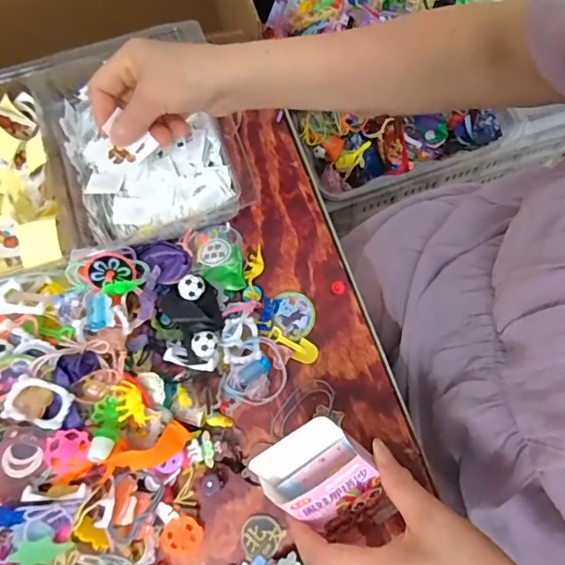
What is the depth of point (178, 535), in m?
0.38
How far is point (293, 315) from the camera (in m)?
0.44
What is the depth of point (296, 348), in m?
0.43
